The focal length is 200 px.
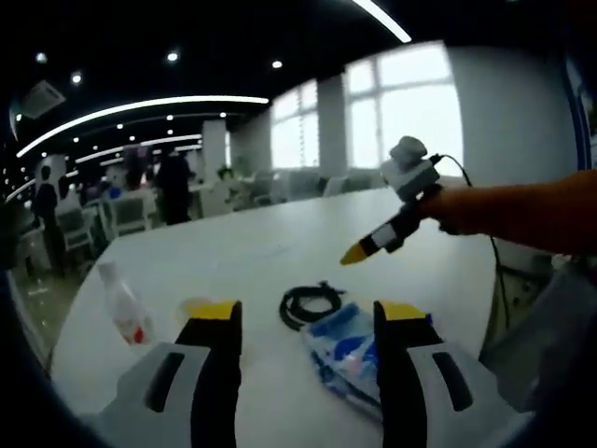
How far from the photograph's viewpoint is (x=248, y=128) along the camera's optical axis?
17.648ft

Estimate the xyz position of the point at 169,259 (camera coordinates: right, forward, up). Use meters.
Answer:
(-0.436, 0.509, -0.131)

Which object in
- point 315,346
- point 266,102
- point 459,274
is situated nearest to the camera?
point 315,346

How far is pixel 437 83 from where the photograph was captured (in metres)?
1.554

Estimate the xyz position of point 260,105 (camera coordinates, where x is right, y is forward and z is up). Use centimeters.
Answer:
(-125.4, 469.4, 307.4)

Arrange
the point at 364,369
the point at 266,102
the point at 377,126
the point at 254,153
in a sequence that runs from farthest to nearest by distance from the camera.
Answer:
the point at 254,153 → the point at 266,102 → the point at 377,126 → the point at 364,369

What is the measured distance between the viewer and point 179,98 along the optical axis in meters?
2.789

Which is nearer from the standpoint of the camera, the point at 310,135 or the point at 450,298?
the point at 450,298

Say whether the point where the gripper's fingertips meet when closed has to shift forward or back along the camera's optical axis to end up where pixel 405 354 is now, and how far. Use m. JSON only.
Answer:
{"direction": "back", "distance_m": 0.068}

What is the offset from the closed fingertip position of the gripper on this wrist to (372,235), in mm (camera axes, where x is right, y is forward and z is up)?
(94, 139, 27)

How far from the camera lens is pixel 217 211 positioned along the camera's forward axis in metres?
2.988

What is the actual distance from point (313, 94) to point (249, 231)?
3422mm

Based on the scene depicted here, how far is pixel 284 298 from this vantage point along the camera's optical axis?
350mm

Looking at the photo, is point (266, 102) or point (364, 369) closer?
point (364, 369)

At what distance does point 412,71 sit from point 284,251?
270.1cm

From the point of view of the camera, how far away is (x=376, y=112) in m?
2.393

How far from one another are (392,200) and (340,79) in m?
2.494

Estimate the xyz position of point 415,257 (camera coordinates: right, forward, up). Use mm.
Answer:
(312, 500, -110)

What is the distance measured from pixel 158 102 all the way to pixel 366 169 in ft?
13.473

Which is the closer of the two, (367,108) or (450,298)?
(450,298)

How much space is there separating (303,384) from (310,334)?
0.273 feet

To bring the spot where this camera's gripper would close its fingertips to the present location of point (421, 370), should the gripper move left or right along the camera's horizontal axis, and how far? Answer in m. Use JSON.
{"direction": "right", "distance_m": 0.042}

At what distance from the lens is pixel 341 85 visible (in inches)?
104.16

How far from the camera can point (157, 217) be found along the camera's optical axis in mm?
2055

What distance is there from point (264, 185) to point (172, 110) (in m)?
3.503

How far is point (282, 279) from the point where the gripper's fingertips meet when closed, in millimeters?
331

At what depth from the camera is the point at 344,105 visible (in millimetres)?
2727
